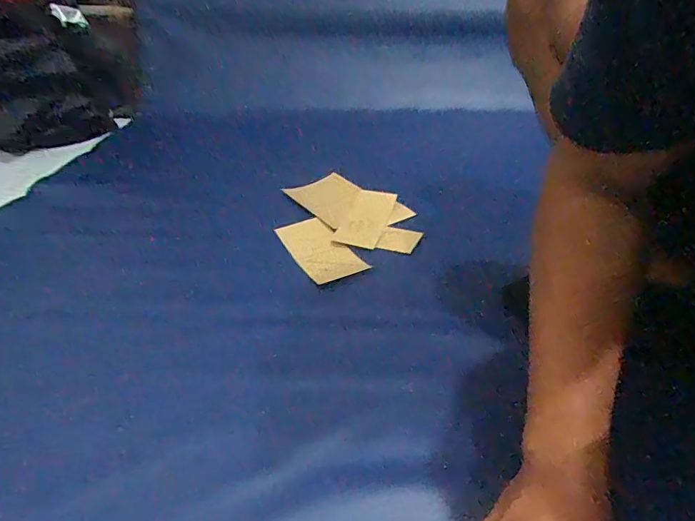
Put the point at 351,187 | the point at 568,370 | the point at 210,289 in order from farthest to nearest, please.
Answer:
the point at 351,187 > the point at 210,289 > the point at 568,370

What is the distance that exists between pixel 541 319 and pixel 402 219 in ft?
1.46

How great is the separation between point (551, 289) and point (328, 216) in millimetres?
485

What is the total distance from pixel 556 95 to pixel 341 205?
53.6 centimetres

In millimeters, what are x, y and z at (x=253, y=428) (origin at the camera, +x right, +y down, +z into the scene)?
(-98, 175, 484)

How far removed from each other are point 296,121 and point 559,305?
408 mm

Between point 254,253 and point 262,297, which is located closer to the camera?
point 262,297

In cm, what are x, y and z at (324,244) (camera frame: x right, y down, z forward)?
(-3.6, -2.5, 72.3)

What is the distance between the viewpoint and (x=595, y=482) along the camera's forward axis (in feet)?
0.93

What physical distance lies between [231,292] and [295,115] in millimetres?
240

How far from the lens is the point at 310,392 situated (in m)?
0.51

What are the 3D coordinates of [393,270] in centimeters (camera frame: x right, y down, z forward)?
(6.8, 1.4, 66.3)

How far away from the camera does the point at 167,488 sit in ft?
1.48

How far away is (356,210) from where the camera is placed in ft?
2.58

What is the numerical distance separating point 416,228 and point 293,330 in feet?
0.96

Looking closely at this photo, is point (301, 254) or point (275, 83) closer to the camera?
point (275, 83)

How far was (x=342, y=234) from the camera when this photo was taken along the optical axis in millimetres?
736

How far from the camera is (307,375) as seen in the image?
0.53 m

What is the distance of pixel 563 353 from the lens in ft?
1.08

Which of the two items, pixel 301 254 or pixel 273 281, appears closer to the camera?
pixel 273 281

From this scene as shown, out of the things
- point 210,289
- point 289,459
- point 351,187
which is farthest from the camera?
point 351,187

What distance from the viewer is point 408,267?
66.2 centimetres

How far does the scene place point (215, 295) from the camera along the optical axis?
59.3cm
